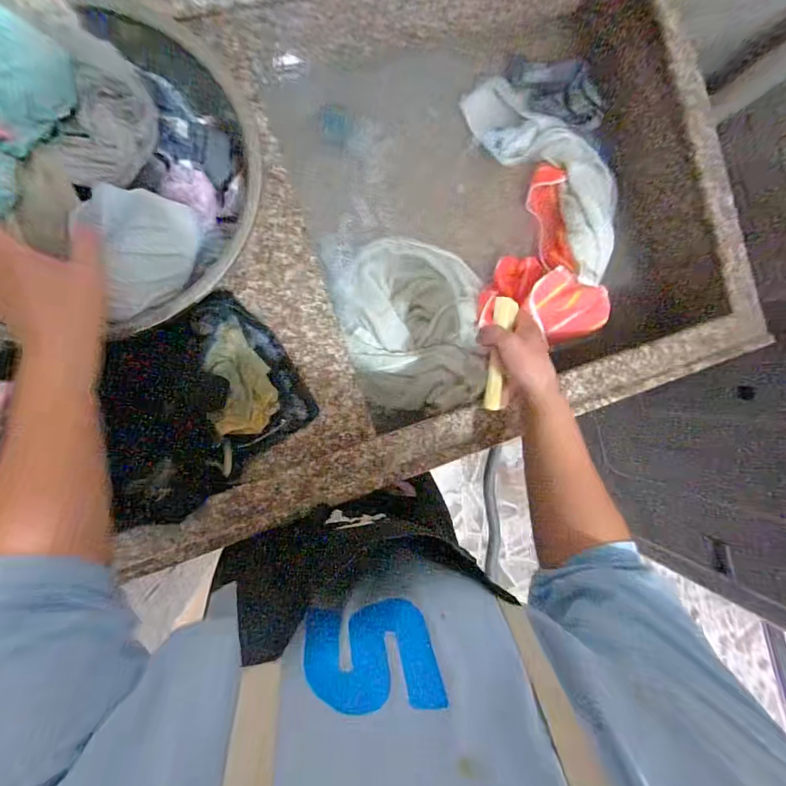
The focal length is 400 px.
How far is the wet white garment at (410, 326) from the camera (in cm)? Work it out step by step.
Edge pixels: (408, 239), (409, 412)
True size ≈ 27.8 cm
Size in the image = √((409 - 408)² + (412 - 239)²) = 173 px
Depth = focal length · true size / size in the image = 400 · 27.8 / 173 = 64.3 cm
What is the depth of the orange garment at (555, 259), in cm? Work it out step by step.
Edge pixels: (548, 162), (548, 343)
True size ≈ 29.0 cm
Size in the image = 343 - 162 = 181 px
Depth = focal length · true size / size in the image = 400 · 29.0 / 181 = 64.1 cm
